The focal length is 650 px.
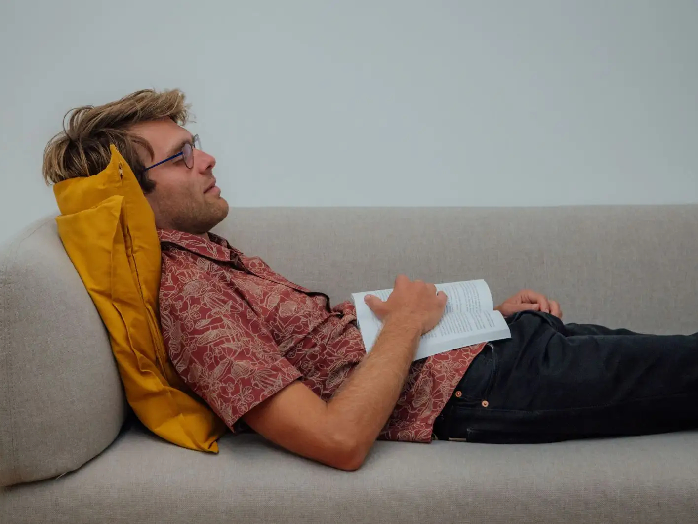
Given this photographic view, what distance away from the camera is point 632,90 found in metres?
2.34

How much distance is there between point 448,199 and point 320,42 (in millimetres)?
703

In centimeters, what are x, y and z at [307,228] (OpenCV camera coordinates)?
(-13, -10, 201)

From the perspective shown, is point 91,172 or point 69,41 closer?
point 91,172

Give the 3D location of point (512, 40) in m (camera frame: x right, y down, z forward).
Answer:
(0.57, -0.78, 2.30)

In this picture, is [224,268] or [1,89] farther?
[1,89]

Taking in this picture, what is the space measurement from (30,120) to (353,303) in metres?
1.30

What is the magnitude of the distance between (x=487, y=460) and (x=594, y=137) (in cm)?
148

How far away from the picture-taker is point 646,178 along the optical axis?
93.1 inches

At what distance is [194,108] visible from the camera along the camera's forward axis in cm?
221

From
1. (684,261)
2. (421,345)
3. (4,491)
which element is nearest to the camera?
(4,491)

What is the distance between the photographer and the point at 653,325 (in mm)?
2021

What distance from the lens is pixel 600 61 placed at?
91.5 inches

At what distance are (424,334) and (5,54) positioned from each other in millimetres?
1682

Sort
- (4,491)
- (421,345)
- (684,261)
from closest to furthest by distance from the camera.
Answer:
(4,491)
(421,345)
(684,261)

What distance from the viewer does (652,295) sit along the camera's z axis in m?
2.02

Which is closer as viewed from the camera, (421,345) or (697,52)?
(421,345)

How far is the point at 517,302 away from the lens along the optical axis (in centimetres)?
180

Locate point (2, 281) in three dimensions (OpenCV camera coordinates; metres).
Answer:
(-0.60, 0.03, 1.12)

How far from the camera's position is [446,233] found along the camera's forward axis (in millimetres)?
2035

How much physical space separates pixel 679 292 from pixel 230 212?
4.62 ft

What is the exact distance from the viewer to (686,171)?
2380 millimetres

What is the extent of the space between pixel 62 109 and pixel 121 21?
0.36m
